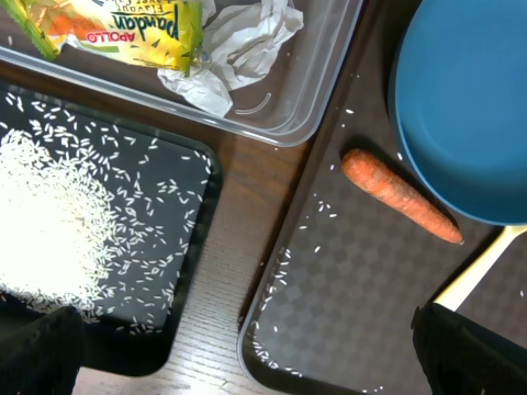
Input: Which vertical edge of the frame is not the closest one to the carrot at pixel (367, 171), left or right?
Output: Left.
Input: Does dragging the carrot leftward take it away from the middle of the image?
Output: No.
